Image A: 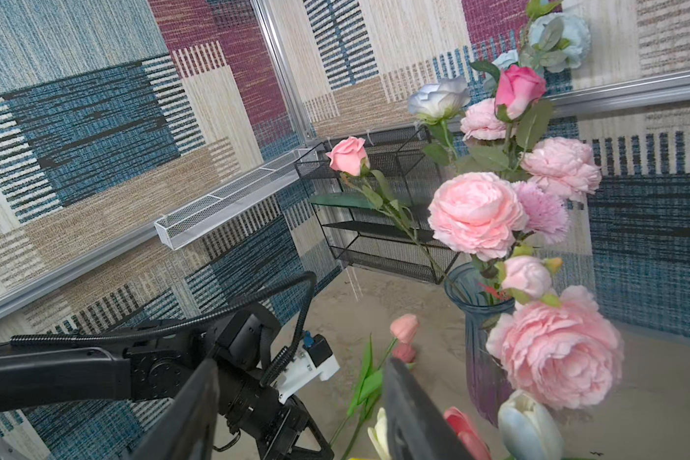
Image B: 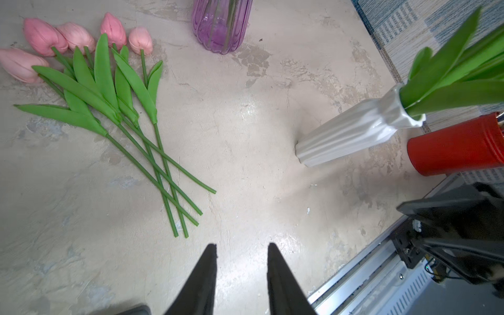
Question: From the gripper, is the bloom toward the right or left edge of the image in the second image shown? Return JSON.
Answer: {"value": "left"}

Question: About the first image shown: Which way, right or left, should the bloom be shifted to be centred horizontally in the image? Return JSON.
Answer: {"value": "left"}

